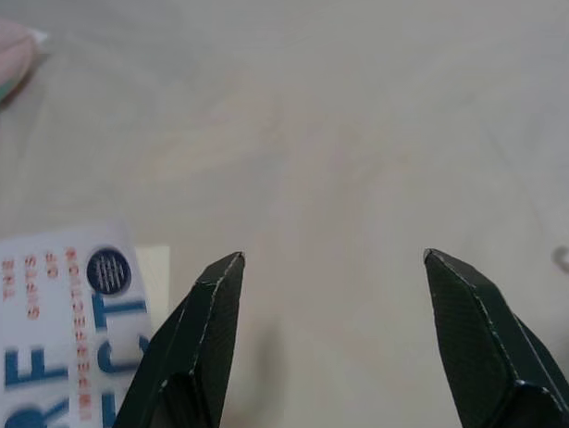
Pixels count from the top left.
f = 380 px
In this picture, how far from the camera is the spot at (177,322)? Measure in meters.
0.077 meters

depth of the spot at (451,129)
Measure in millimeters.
428 millimeters

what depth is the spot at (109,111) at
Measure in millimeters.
429 millimeters

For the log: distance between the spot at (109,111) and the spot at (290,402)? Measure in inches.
14.3 inches

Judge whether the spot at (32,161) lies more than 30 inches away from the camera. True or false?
false

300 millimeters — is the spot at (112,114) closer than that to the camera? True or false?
false

